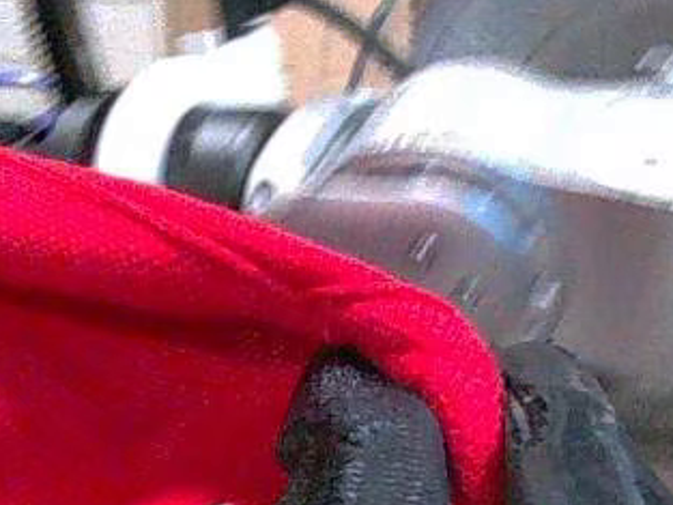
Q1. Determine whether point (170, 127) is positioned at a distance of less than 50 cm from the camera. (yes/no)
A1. yes

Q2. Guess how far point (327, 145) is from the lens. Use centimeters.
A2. roughly 19.7 cm

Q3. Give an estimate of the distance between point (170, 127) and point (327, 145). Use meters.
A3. roughly 0.054 m

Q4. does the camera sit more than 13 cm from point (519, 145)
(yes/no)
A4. yes

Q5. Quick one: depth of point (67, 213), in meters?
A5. roughly 0.095 m

